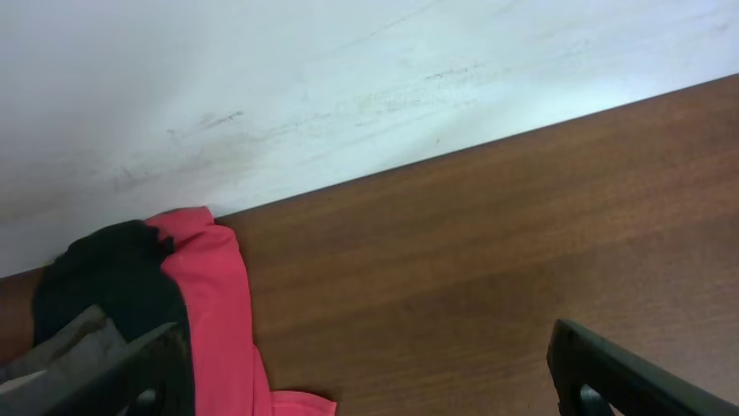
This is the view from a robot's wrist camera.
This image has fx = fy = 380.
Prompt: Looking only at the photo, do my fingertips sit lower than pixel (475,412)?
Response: no

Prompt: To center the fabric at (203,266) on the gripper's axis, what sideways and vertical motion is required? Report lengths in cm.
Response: left by 19.0 centimetres / down by 17.4 centimetres

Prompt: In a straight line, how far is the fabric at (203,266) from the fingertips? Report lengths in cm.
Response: 38.2 centimetres

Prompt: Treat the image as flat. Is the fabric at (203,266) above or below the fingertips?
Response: above

